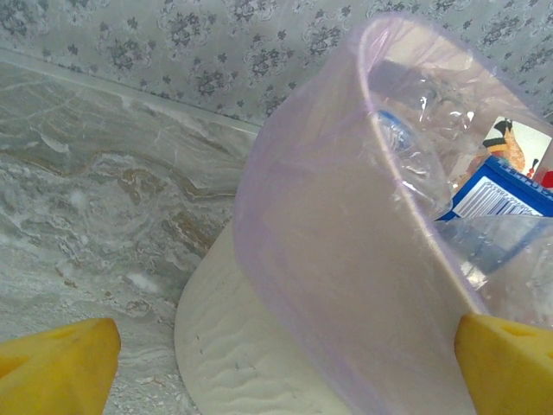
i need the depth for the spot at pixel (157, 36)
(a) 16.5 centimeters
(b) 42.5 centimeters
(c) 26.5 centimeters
(b) 42.5 centimeters
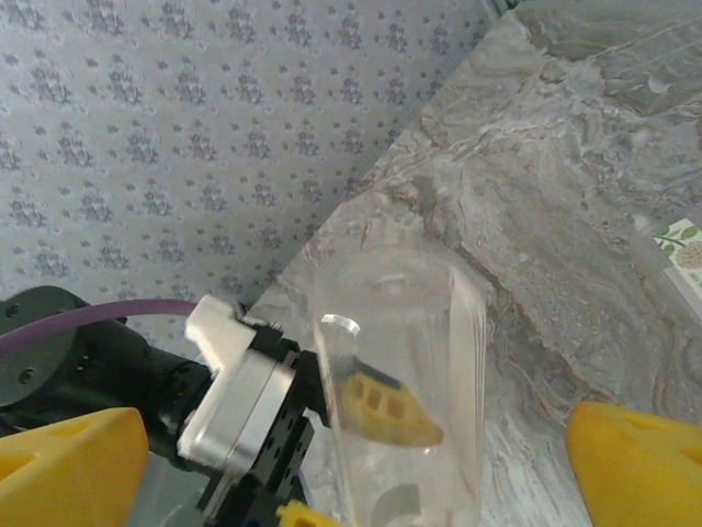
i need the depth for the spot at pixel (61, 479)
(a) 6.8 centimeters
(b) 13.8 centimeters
(a) 6.8 centimeters
